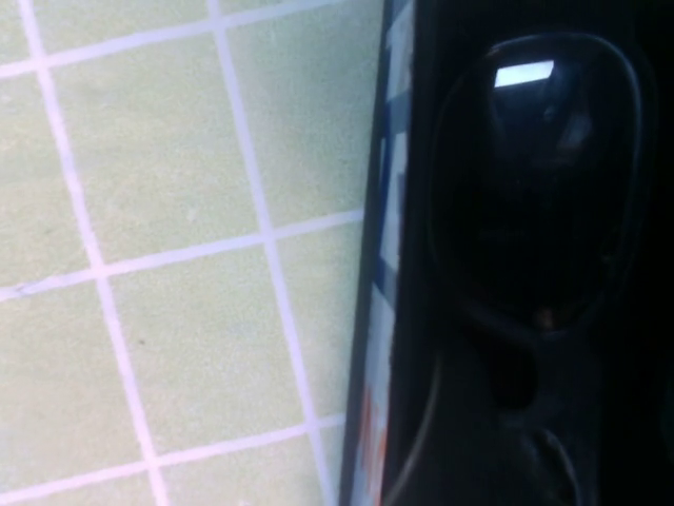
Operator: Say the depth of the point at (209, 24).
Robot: 14.4 centimeters
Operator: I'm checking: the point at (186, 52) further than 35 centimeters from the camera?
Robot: no
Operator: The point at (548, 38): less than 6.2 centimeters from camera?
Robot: no
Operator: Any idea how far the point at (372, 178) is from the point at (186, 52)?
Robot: 5.1 centimeters
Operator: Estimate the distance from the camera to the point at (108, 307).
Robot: 15.1 centimeters
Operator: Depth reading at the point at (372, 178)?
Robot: 15.1 centimeters
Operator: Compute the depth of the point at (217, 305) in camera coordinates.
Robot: 15.2 centimeters
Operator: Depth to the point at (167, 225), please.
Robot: 14.9 centimeters
